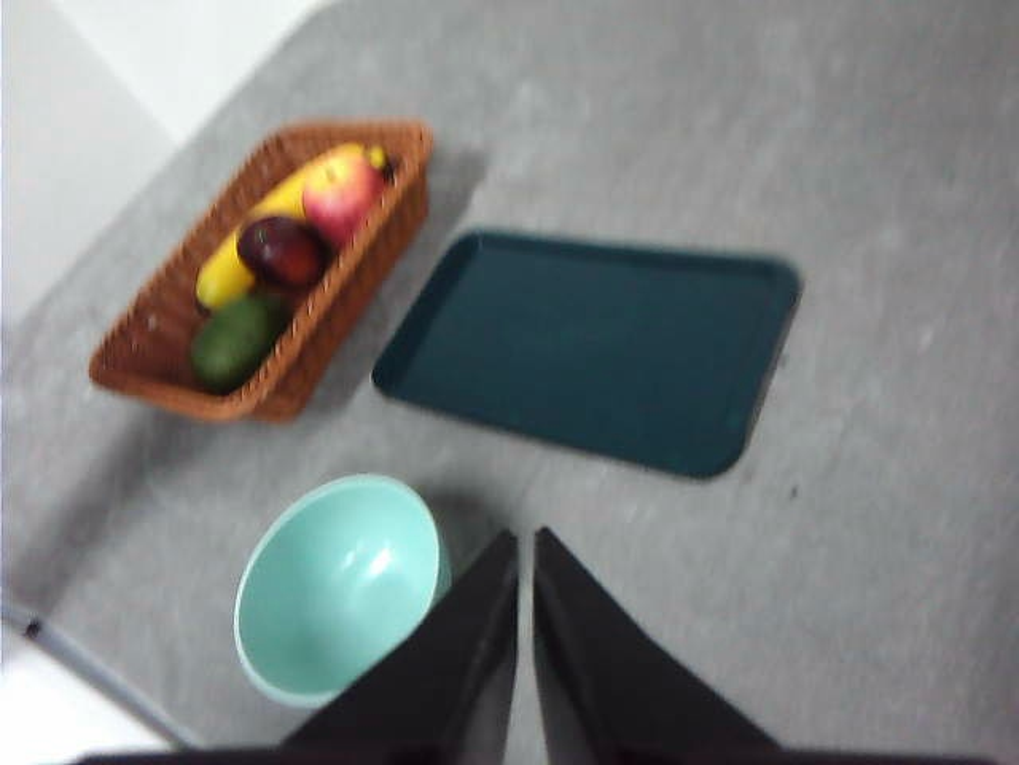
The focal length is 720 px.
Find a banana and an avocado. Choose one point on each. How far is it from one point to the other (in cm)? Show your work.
Banana: pixel (225, 278), depth ≈ 57.6 cm
Avocado: pixel (241, 338), depth ≈ 51.0 cm
Difference across the image ≈ 6.5 cm
Depth difference = 57.6 - 51.0 = 6.6 cm
Distance = √(difference across the image² + depth difference²) = √(6.5² + 6.6²) = 9.3 cm
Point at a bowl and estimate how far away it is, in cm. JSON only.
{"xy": [338, 588], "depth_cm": 42.3}
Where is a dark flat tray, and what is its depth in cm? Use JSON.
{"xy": [597, 341], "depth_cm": 47.2}
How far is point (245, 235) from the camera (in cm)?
55.9
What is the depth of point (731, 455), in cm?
39.1
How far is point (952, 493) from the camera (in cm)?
35.0
